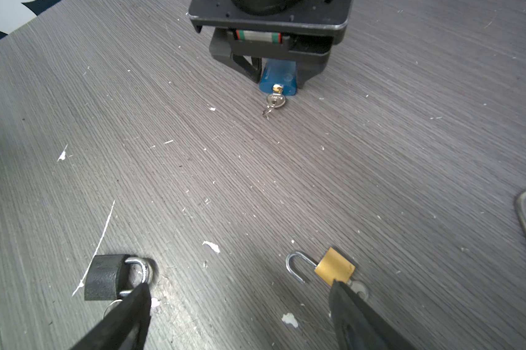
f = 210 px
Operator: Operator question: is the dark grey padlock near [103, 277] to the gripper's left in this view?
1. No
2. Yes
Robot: 2
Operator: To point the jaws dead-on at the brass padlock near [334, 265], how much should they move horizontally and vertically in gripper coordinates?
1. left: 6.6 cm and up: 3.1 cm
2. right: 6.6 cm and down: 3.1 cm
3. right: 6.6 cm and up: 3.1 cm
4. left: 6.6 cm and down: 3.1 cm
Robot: 2
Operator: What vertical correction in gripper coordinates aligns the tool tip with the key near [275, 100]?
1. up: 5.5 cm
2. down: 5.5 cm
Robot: 1
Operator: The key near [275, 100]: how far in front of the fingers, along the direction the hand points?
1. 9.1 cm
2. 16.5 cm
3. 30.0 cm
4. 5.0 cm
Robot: 2
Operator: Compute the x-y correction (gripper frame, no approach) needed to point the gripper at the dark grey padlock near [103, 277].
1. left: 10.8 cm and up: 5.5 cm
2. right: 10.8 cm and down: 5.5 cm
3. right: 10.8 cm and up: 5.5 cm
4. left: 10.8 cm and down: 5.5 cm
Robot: 4
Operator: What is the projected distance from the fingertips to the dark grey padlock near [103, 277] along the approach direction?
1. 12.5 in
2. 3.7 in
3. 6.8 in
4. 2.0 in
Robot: 4
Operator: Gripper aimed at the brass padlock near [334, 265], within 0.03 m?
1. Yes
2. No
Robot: 2
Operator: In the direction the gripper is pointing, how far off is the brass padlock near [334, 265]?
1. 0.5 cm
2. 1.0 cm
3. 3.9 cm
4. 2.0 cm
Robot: 3
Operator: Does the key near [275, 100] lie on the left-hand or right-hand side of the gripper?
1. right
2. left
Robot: 1
